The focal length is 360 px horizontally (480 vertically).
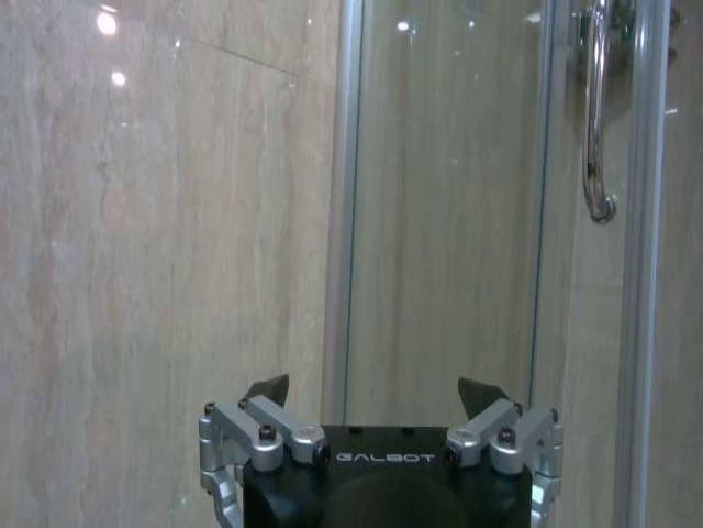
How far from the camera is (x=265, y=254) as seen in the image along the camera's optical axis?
568 mm

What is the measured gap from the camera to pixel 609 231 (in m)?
0.304

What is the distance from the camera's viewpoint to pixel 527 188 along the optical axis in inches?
14.02

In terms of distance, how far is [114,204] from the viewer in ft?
1.518

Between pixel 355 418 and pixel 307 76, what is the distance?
43.2 centimetres

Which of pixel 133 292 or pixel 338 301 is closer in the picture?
pixel 133 292

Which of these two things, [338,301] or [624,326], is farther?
[338,301]

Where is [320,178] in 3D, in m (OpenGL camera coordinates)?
(-0.065, 0.114, -0.611)

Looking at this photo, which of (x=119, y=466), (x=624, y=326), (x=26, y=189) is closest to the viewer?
(x=624, y=326)

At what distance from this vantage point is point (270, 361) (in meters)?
0.579

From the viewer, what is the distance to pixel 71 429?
450mm

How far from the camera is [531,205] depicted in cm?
35.0

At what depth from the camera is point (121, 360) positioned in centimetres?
47.3

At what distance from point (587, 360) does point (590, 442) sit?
53 mm

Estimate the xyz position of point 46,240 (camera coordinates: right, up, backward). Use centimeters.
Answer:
(-38.1, 2.4, -42.9)

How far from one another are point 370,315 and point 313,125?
0.258m

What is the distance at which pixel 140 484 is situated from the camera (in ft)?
1.610

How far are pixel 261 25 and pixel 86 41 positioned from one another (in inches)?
9.03

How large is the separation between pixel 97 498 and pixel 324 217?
44.0 cm

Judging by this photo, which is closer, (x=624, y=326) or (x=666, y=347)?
(x=624, y=326)

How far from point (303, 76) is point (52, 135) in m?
0.344

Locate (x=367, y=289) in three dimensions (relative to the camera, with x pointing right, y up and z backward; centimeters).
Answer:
(1.6, -2.9, -60.3)

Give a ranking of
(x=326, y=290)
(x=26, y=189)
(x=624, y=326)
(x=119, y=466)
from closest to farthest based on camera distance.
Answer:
1. (x=624, y=326)
2. (x=26, y=189)
3. (x=119, y=466)
4. (x=326, y=290)
